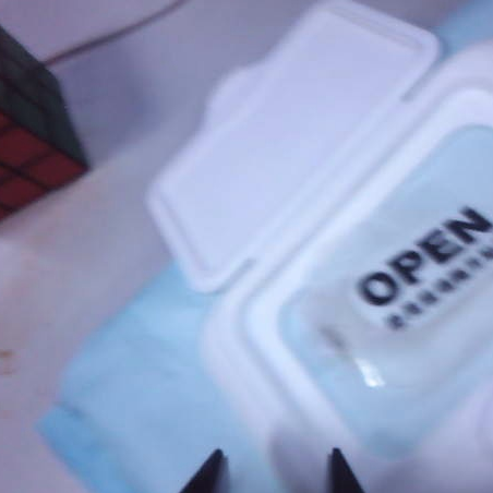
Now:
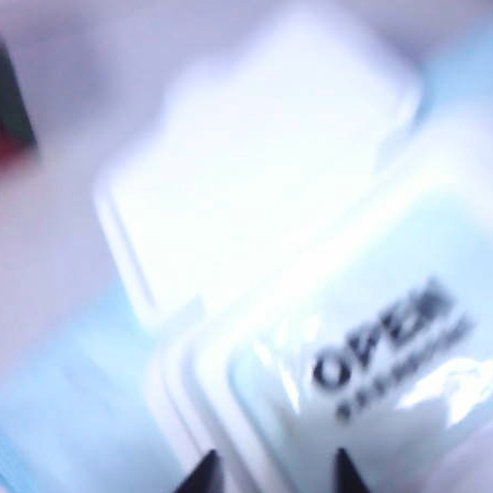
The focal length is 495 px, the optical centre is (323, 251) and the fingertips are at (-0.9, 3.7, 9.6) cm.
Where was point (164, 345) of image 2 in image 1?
[218, 304]
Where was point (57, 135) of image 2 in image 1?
[109, 150]
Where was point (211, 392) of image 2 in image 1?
[262, 338]
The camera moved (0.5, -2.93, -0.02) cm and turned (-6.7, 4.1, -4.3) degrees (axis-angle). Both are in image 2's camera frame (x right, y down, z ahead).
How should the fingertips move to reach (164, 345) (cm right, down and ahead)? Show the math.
Same point in image 1: (218, 304)
Lens distortion: small
With the camera's turn undone = (218, 304) rotated by (6.7, -4.1, 4.3) degrees = (179, 237)
Shift in y = 237 - 345 = -108 px
Pixels from centre = 237 - 251 = -14 px
Depth = (focal length * move down - pixels from centre * move ahead) / shift = (495 * (-2.93) - (-14) * (-0.02)) / (-108) = (-1450.35 - 0.28) / (-108) = -1450.63 / (-108) = 13.4 cm
Right of the camera = (x - centre x) * depth / focal length = (164 - 323) * 13.4 / 495 = -4.3 cm
Down from the camera = (y - centre y) * depth / focal length = (345 - 251) * 13.4 / 495 = 2.5 cm
From the fingertips = (right, down, depth) - fingertips = (-4.3, 2.5, 13.4) - (-0.9, 3.7, 9.6) = (-3.4, -1.2, 3.8) cm
If I closed now, would that point be between the fingertips? no
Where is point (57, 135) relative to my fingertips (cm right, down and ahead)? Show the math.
Same point in image 1: (109, 150)
Lens distortion: small
With the camera's turn undone = (109, 150) rotated by (6.7, -4.1, 4.3) degrees = (68, 65)
Shift in y = 65 - 135 = -70 px
Pixels from centre = 65 - 251 = -186 px
Depth = (focal length * move down - pixels from centre * move ahead) / shift = (495 * (-2.93) - (-186) * (-0.02)) / (-70) = (-1450.35 - 3.72) / (-70) = -1454.07 / (-70) = 20.8 cm
Right of the camera = (x - centre x) * depth / focal length = (57 - 323) * 20.8 / 495 = -11.2 cm
Down from the camera = (y - centre y) * depth / focal length = (135 - 251) * 20.8 / 495 = -4.9 cm
From the fingertips = (right, down, depth) - fingertips = (-11.2, -4.9, 20.8) - (-0.9, 3.7, 9.6) = (-10.3, -8.6, 11.2) cm
If I closed now, would that point be between the fingertips? no
